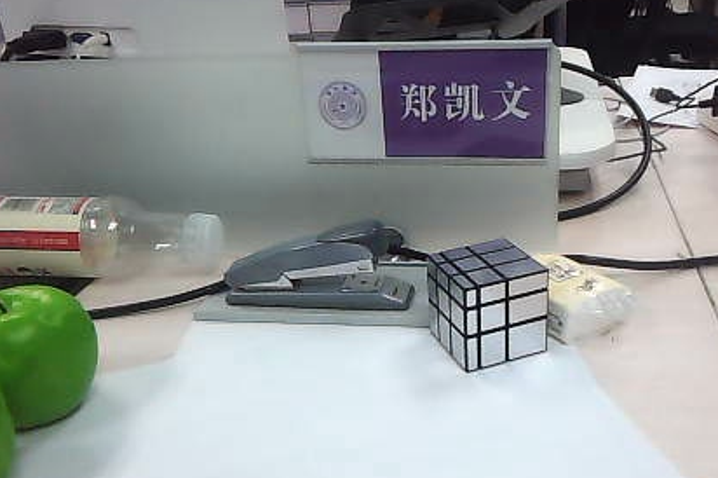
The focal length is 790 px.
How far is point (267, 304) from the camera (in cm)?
57.1
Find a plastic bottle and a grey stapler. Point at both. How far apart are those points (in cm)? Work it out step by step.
Plastic bottle: at (11, 236), depth ≈ 60.9 cm
Grey stapler: at (318, 271), depth ≈ 55.9 cm
Offset in the image plane ≈ 24.1 cm
Depth offset = 60.9 − 55.9 = 5.0 cm
Straight-line distance = √(offset in the image plane² + depth offset²) = √(24.1² + 5.0²) = 24.6 cm
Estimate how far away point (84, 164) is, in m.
0.651
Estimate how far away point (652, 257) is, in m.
0.618
